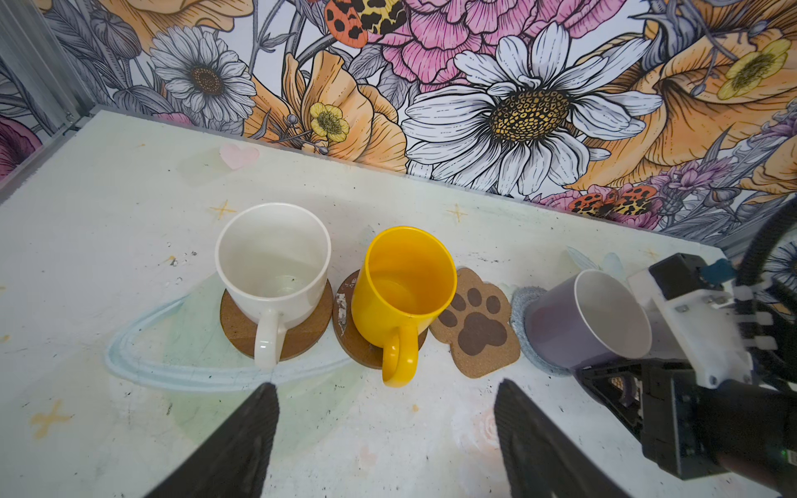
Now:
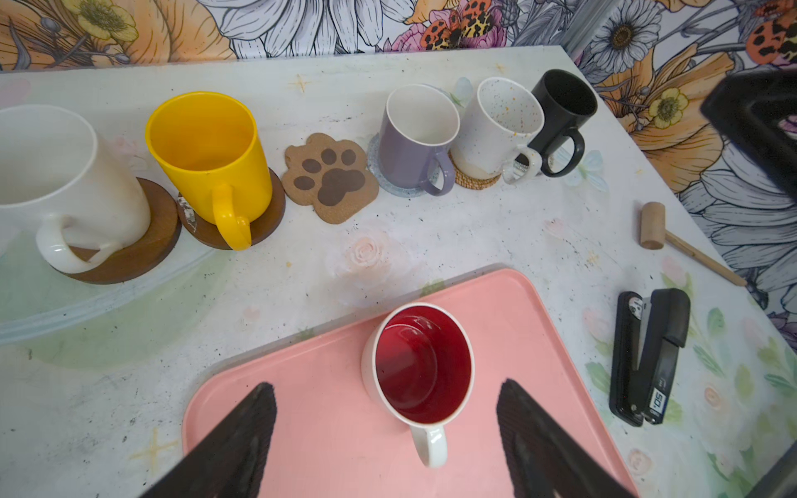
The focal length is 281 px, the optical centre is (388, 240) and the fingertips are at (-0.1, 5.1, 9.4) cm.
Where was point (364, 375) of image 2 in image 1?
out of view
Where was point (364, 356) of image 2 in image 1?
out of view
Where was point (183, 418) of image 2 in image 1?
out of view
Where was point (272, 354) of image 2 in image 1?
out of view
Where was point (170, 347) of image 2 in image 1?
[283, 462]
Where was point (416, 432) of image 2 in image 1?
out of view
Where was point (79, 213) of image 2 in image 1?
[288, 310]
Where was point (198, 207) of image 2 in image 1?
[364, 322]
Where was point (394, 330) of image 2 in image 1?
out of view
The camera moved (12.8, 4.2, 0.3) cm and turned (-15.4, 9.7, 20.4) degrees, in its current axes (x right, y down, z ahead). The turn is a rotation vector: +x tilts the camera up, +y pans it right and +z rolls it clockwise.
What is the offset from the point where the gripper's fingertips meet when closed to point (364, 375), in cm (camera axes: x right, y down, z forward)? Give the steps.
In image 1: out of view, so can't triangulate
Depth by eye ≈ 25.3 cm
Right of the camera ≈ -2.1 cm
Down from the camera ≈ 11.4 cm
From the fingertips = (right, down, depth) - fingertips = (-2.1, 11.4, 25.3) - (-0.1, 5.1, 9.4) = (-2.0, 6.3, 15.9) cm
If I closed now, would that point be between the fingertips? no
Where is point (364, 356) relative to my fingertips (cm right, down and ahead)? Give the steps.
In image 1: out of view, so can't triangulate
Depth by eye ≈ 25.7 cm
Right of the camera ≈ -2.2 cm
Down from the camera ≈ 10.0 cm
From the fingertips = (right, down, depth) - fingertips = (-2.2, 10.0, 25.7) - (-0.1, 5.1, 9.4) = (-2.1, 4.9, 16.3) cm
If I closed now, would that point be between the fingertips? no
